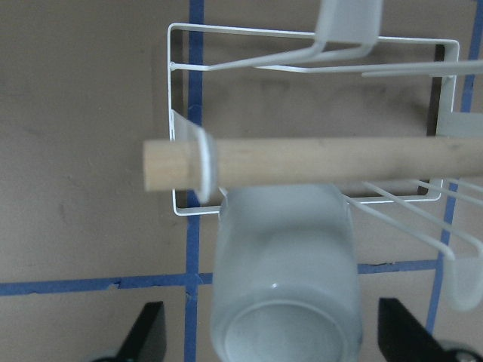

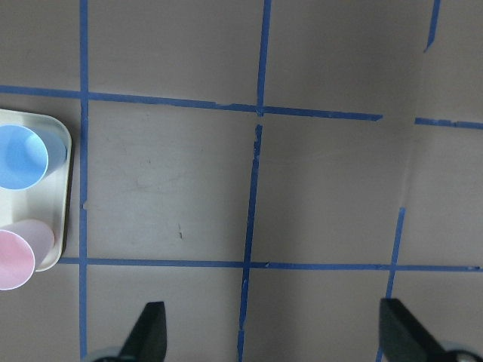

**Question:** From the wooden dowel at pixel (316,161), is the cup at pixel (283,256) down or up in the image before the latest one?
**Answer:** down

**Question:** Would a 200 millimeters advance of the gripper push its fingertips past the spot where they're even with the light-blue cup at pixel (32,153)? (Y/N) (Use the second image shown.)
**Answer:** N.

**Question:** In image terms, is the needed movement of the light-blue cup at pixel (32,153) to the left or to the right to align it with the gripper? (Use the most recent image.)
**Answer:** right

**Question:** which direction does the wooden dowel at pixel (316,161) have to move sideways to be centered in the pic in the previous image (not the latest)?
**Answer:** left

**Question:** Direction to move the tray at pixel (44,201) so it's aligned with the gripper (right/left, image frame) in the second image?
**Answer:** right

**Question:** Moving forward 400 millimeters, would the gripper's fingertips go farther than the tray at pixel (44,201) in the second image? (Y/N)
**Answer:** Y.

